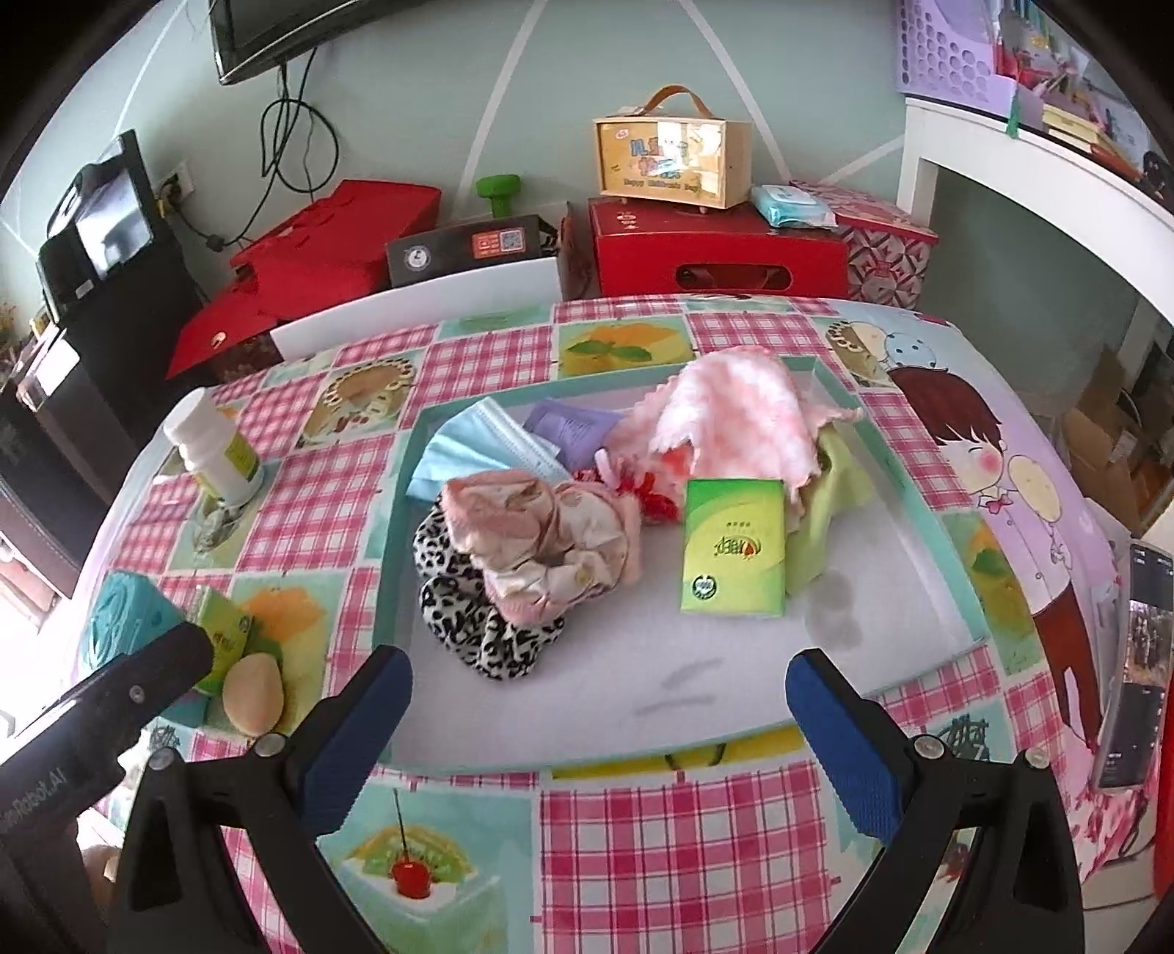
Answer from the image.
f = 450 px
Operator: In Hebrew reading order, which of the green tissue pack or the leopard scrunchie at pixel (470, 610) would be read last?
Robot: the leopard scrunchie
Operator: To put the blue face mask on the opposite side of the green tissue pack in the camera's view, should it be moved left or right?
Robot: right
